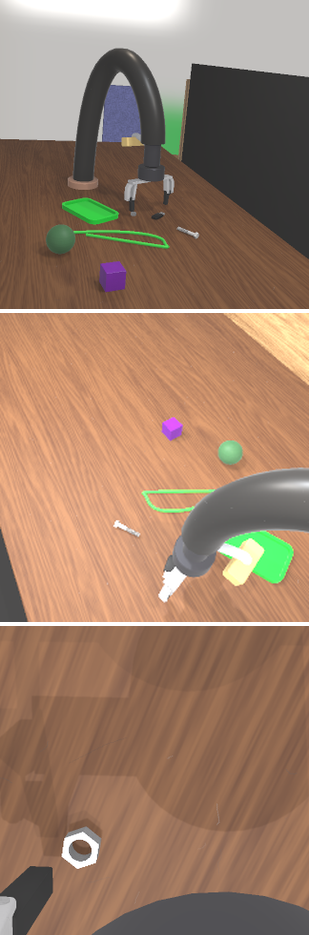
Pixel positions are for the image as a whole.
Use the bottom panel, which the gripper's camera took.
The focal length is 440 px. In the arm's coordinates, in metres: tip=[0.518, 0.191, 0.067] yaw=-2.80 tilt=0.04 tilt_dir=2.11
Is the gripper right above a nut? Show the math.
Nut: pixel (73, 854)
Where the gripper would land: (192, 866)
Error right in the picture ≈ -0.045 m
Error up in the picture ≈ 0.004 m
Picture right, in the arm's axes = (cos(yaw), sin(yaw)) = (cos(-2.80), sin(-2.80)) = (-0.942, -0.335)
Picture up, in the arm's axes = (-sin(yaw), cos(yaw)) = (0.335, -0.942)
Move = error right × picture right + error up × picture up = -0.045 × (-0.942, -0.335) + 0.004 × (0.335, -0.942) = (0.044, 0.011) m
Goal = tip + move = (0.518, 0.191) + (0.044, 0.011) = (0.562, 0.202) m
Length of the move = √(0.044² + 0.011²) = 0.045 m
Lined up (within 0.02 m)? 0.045 ≥ 0.02, so no
